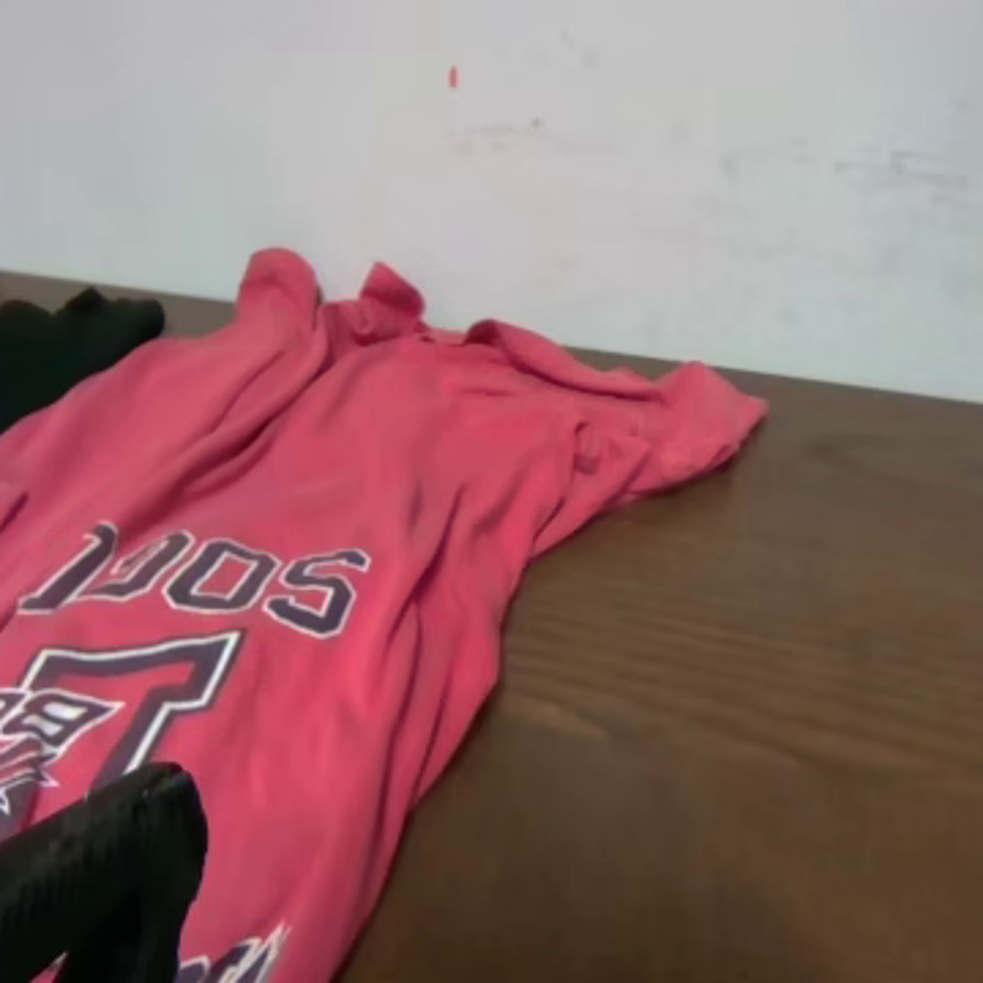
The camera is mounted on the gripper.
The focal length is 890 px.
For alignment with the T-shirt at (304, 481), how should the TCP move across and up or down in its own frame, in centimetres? Left by 14.2 centimetres; down by 9.8 centimetres.
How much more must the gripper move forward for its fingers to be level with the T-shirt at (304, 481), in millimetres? 286 millimetres.
